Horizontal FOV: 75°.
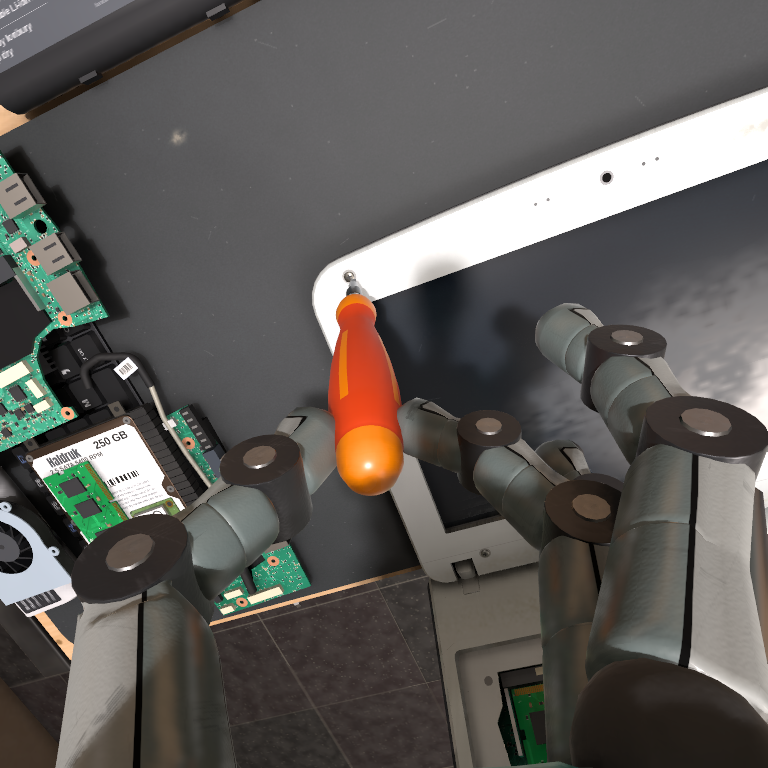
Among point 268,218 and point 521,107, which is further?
point 268,218

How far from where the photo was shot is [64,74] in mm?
198

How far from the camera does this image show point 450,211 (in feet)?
0.67

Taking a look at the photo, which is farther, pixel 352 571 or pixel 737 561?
pixel 352 571

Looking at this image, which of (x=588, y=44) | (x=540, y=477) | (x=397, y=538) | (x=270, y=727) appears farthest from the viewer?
(x=270, y=727)

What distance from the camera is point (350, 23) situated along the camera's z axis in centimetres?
19.5

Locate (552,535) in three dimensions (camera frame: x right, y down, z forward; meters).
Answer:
(0.028, 0.025, 0.082)

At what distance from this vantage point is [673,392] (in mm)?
78

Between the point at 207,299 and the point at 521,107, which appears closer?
the point at 521,107

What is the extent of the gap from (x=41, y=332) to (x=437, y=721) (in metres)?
1.56

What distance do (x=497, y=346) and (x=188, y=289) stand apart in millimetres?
149

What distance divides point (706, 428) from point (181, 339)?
0.23 metres

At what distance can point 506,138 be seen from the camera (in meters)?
0.20

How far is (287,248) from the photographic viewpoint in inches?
8.94

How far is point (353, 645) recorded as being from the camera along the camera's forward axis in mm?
1323

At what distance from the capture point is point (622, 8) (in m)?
0.19

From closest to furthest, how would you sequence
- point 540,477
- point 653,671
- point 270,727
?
1. point 653,671
2. point 540,477
3. point 270,727

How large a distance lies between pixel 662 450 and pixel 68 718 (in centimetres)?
8.2

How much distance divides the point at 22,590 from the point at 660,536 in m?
0.34

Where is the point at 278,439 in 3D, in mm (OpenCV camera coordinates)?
(-23, 12, 106)

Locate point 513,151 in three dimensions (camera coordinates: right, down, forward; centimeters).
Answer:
(5.4, -9.7, 20.6)

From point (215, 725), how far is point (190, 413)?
0.20 meters

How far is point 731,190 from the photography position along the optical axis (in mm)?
197
